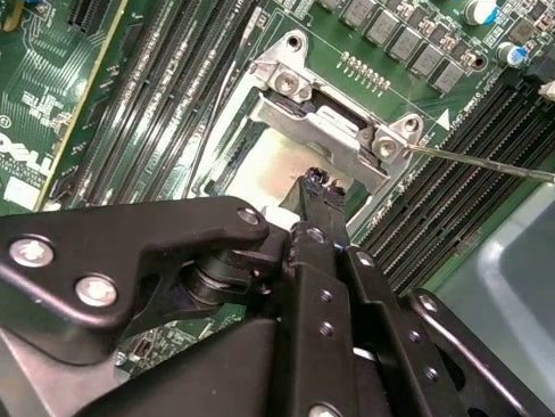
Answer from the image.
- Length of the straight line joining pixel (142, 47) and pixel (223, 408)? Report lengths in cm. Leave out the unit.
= 14.0
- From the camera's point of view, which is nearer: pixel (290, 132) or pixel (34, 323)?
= pixel (34, 323)
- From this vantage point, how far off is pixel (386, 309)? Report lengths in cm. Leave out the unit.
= 10.0
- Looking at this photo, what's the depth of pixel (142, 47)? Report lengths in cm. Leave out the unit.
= 16.6
